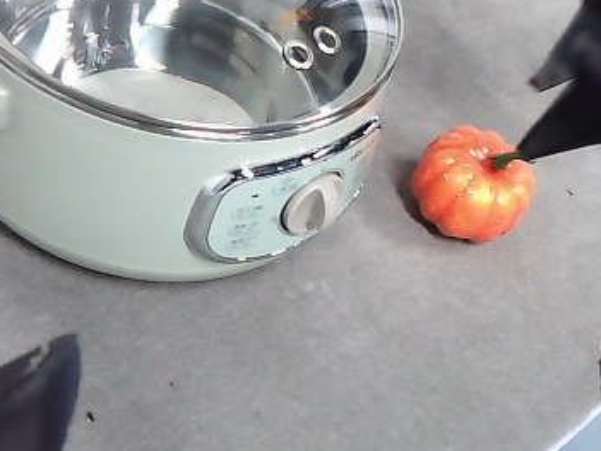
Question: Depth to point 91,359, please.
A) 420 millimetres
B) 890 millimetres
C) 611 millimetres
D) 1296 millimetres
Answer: A

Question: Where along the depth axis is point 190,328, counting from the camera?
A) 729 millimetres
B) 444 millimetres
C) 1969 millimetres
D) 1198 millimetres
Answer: B

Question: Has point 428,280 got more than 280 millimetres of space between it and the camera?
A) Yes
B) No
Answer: A

